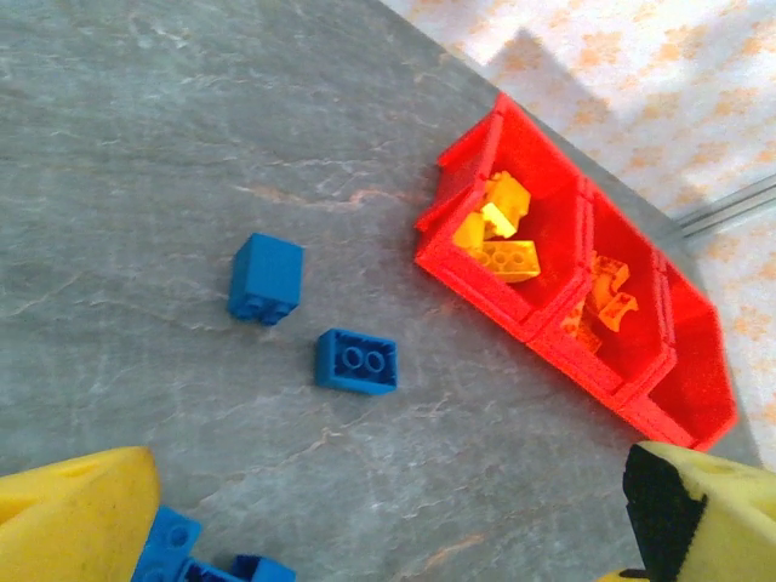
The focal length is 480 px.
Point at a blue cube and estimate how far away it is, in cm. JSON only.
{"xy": [264, 278], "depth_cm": 26.3}
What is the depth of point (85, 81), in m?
0.28
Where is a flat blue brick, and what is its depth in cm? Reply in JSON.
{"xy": [355, 361], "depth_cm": 29.5}
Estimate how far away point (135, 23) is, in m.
0.31
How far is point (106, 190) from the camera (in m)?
0.26
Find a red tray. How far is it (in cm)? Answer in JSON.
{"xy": [485, 291], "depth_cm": 36.6}
